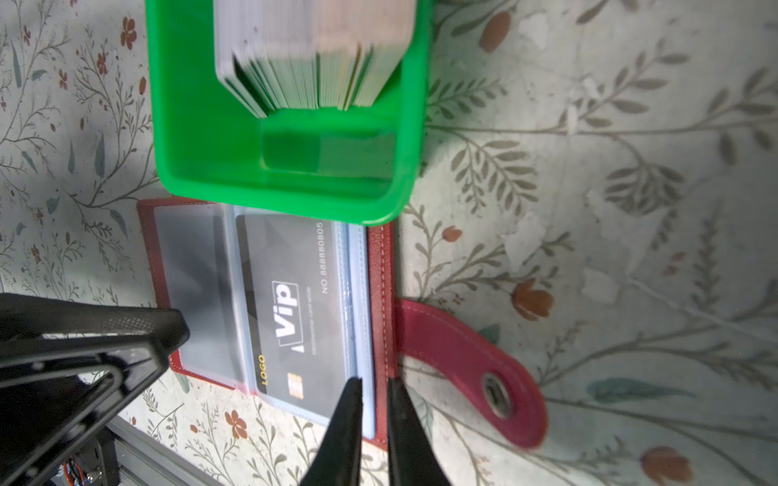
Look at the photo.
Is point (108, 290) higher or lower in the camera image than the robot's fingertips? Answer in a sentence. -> Point (108, 290) is higher in the camera image.
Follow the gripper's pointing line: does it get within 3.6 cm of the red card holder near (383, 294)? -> Yes.
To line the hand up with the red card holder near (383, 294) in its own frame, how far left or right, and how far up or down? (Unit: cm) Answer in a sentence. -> Move 0.4 cm to the right and 2.2 cm up.
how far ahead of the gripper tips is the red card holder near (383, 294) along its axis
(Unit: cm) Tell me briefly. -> Estimated 2.3 cm.
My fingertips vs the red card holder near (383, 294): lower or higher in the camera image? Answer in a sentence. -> In the camera image, the fingertips appear lower than the red card holder near (383, 294).
